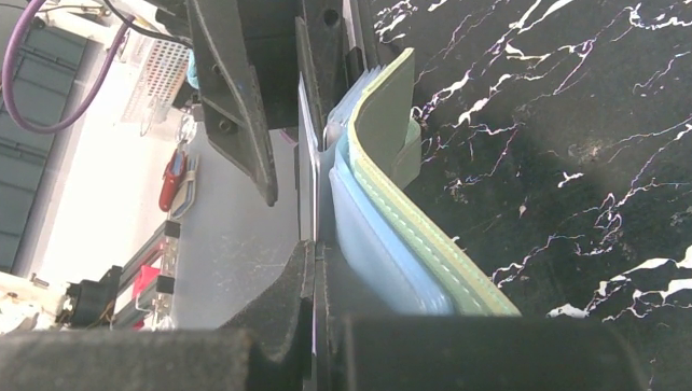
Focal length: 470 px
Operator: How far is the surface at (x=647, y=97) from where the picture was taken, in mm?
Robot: 269 mm
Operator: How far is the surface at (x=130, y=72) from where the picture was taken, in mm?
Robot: 1002 mm
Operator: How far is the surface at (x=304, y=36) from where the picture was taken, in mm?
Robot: 209 mm
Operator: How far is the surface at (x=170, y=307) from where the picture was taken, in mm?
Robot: 786 mm
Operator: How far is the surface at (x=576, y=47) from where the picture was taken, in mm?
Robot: 314 mm
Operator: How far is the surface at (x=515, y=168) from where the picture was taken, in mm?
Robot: 324 mm
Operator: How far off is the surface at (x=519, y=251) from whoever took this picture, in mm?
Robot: 305 mm
